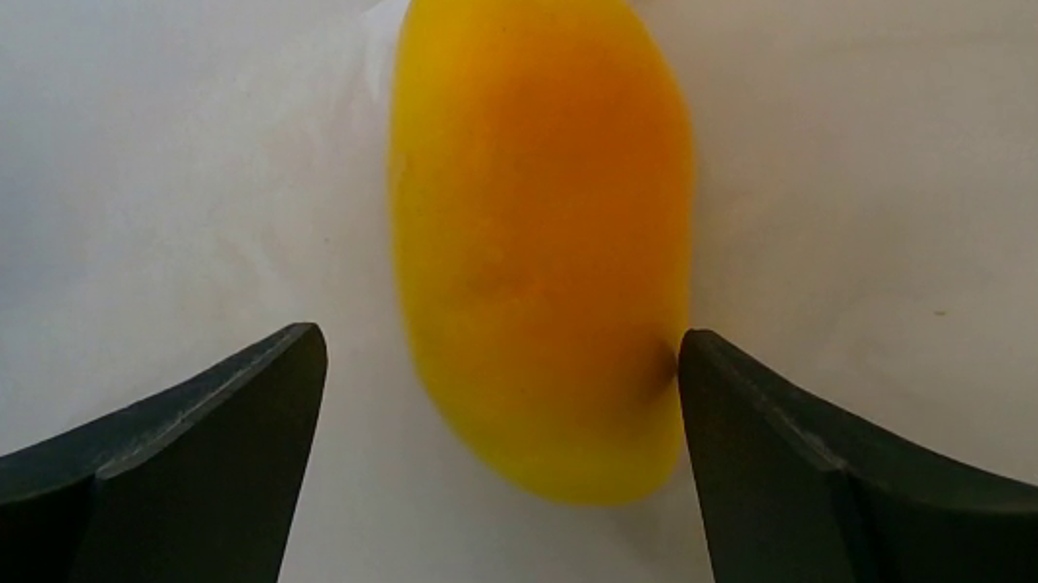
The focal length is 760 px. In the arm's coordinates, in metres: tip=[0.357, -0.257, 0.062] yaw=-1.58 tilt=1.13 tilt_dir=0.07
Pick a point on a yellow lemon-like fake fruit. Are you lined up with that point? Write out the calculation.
Yellow lemon-like fake fruit: at (537, 265)
Spot straight below the gripper: (504, 346)
Offset right in the picture ≈ 0.008 m
Offset up in the picture ≈ 0.016 m
Picture right, in the arm's axes = (cos(yaw), sin(yaw)) = (cos(-1.58), sin(-1.58)) = (-0.009, -1.000)
Picture up, in the arm's axes = (-sin(yaw), cos(yaw)) = (1.000, -0.009)
Move = offset right × picture right + offset up × picture up = 0.008 × (-0.009, -1.000) + 0.016 × (1.000, -0.009) = (0.016, -0.008) m
Target = tip + move = (0.357, -0.257) + (0.016, -0.008) = (0.373, -0.265) m
Distance to move = √(0.016² + (-0.008)²) = 0.018 m
Lined up (within 0.02 m)? 0.018 < 0.02, so yes
